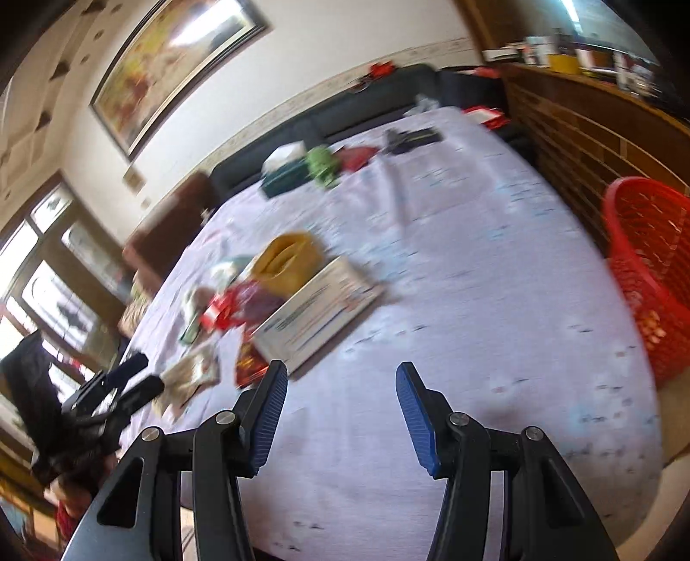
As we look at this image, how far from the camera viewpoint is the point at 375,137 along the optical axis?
23.64 inches

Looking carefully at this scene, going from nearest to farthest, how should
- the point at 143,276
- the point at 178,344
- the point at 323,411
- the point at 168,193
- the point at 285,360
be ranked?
1. the point at 323,411
2. the point at 285,360
3. the point at 178,344
4. the point at 143,276
5. the point at 168,193

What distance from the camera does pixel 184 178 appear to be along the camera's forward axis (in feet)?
6.546

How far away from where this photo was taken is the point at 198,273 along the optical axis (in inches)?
21.58

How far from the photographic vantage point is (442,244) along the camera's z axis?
10.12 inches

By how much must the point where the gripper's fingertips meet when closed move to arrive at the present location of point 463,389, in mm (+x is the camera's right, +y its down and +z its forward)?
(84, 27, 32)

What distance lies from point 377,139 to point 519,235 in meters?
0.514

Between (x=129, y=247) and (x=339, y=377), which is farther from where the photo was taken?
(x=129, y=247)

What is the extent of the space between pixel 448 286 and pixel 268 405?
0.187 metres

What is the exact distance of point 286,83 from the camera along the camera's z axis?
53.07 inches

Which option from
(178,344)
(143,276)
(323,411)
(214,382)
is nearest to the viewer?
(323,411)

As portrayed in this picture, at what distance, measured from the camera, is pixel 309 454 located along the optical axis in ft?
0.590

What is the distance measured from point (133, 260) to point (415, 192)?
185.3 centimetres

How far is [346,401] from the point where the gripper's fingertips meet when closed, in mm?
83

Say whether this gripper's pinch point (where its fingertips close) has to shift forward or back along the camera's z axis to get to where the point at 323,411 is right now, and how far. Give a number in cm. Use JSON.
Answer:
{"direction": "forward", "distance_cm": 7.3}

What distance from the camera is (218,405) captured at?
0.842 ft

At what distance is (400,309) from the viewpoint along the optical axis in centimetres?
23.2

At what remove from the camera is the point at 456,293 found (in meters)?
0.213

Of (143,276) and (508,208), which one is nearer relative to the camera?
(508,208)

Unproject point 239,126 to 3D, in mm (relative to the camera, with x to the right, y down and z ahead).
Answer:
(-774, -1317, 1621)

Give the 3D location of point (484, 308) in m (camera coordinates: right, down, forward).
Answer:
(0.116, 0.008, 0.190)

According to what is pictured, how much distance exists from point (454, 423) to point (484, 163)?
379mm

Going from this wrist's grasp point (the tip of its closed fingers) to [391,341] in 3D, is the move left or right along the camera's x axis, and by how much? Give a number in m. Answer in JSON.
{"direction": "right", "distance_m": 0.041}

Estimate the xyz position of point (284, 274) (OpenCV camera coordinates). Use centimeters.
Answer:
(-5.3, -2.2, 24.6)

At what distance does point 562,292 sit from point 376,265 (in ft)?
0.628

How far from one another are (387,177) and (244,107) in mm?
1814

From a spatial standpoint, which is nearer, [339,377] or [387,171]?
[339,377]
